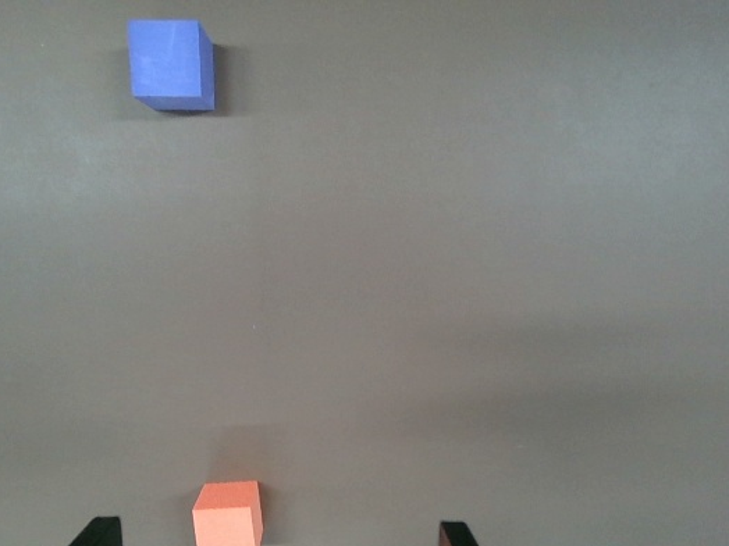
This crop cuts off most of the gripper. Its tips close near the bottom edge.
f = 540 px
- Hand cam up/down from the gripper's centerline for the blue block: Up
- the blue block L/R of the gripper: Left
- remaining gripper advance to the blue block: 13 in
